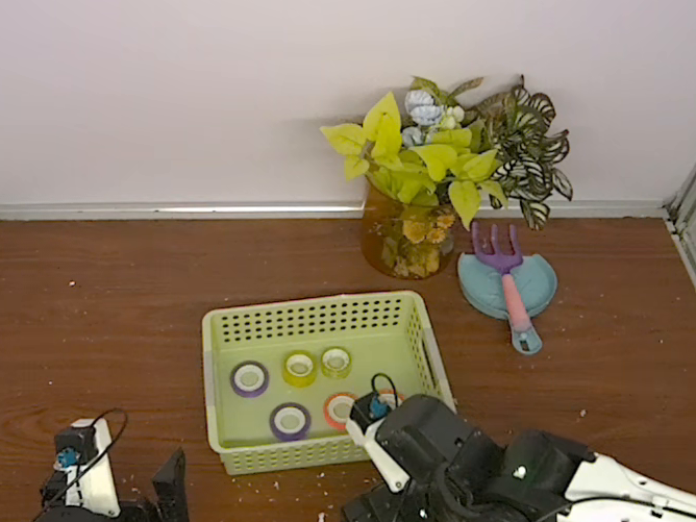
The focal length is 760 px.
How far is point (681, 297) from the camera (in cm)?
112.8
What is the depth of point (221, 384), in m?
1.022
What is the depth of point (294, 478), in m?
0.936
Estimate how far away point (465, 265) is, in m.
1.155
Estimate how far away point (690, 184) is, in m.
1.209
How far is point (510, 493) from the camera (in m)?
0.555
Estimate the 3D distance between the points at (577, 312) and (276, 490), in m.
0.518
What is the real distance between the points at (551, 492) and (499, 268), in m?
0.646
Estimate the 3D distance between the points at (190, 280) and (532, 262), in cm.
52.6
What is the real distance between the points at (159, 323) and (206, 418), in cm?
24.2
